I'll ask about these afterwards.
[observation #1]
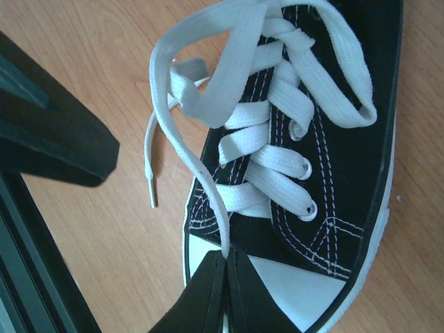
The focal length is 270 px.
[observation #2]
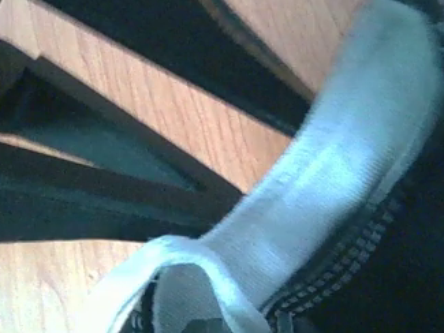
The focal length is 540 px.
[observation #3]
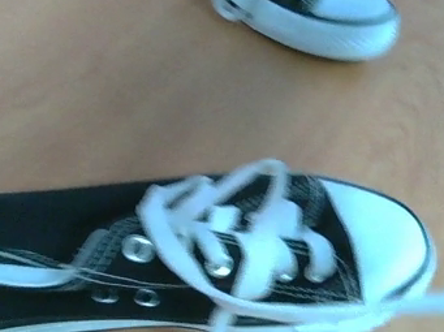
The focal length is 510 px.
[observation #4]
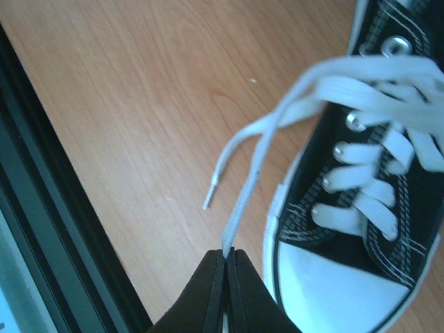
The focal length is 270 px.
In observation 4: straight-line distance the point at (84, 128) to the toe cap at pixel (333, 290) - 20.4 cm
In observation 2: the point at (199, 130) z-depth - 19.0 cm
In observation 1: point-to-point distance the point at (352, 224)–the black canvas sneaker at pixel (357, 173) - 2.1 cm
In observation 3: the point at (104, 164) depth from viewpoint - 27.5 cm
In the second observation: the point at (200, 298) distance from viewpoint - 10.1 cm
